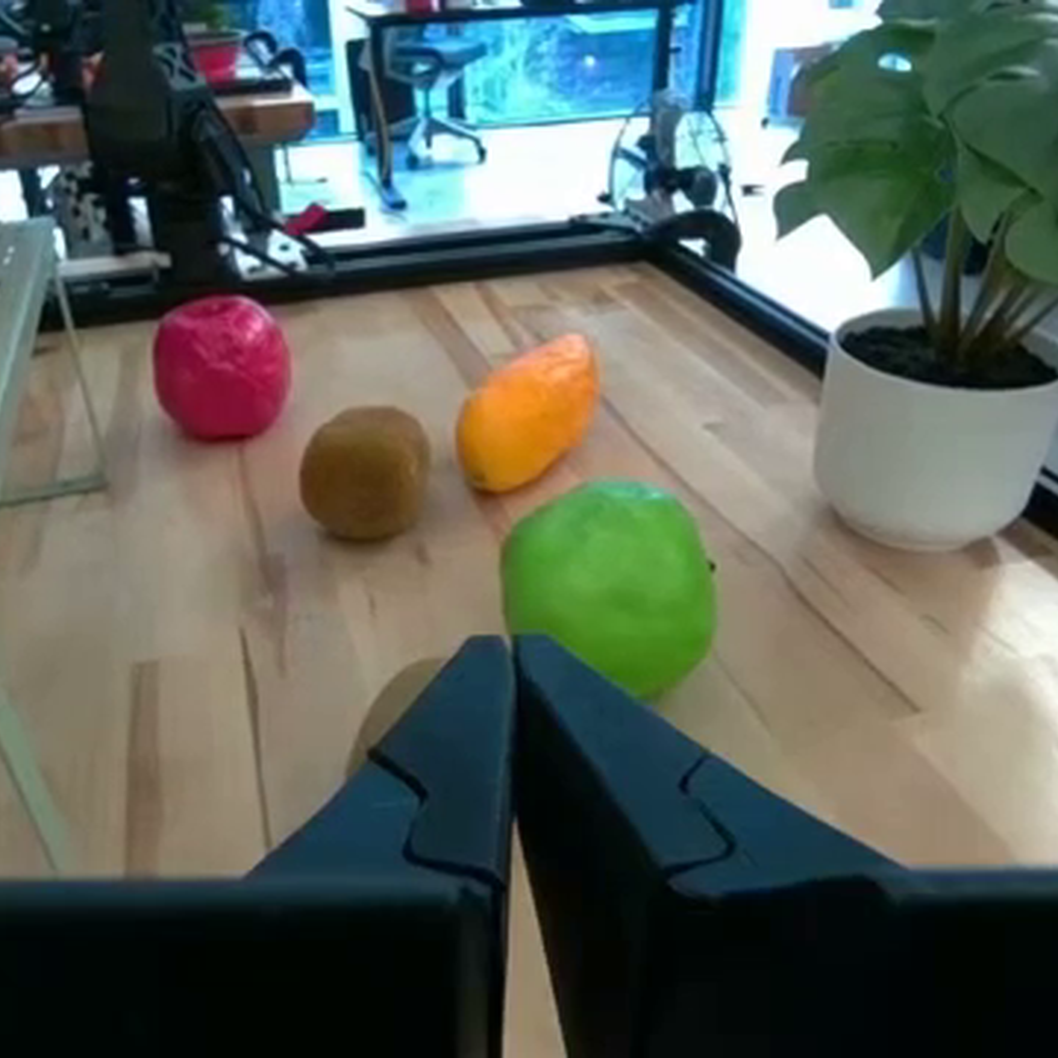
To carry something from the kiwi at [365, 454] over to the green ball, which direction in the camera image does the arm travel, right or left?
A. left
B. right
B. right
After trading the spots of the kiwi and the green ball, which way would the kiwi have moved in the picture, right or left?
A. right
B. left
A. right
